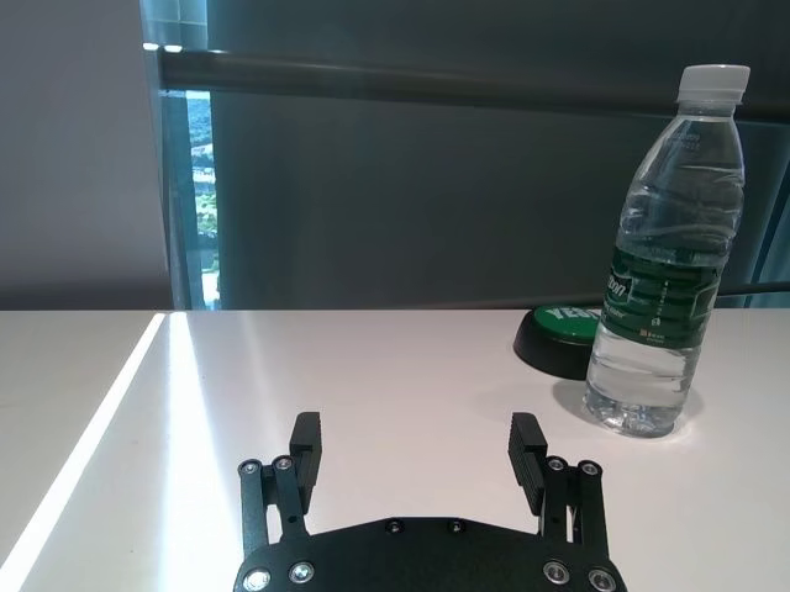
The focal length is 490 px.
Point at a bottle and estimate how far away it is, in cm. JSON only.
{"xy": [684, 200], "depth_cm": 26.1}
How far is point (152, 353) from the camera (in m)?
0.377
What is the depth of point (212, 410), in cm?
31.3
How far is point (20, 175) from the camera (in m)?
0.422
